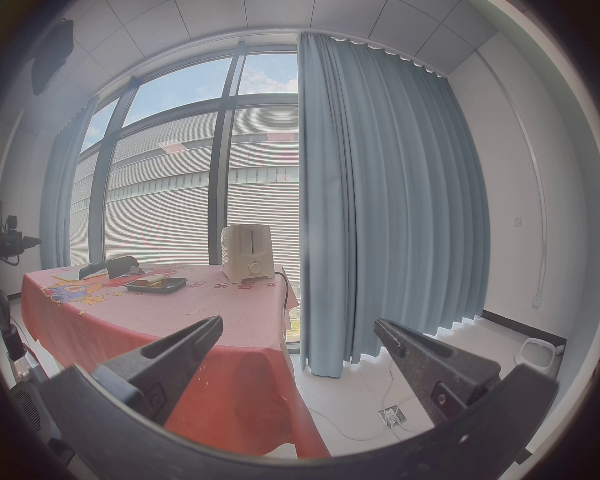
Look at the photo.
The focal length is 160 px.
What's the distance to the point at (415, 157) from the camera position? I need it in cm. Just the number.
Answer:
93
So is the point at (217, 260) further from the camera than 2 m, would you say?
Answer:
no
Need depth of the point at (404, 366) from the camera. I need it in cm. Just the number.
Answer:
6
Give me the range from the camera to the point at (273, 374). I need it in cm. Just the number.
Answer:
15
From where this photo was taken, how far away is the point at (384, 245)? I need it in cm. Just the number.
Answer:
93
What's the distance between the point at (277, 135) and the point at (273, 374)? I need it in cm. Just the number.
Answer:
128
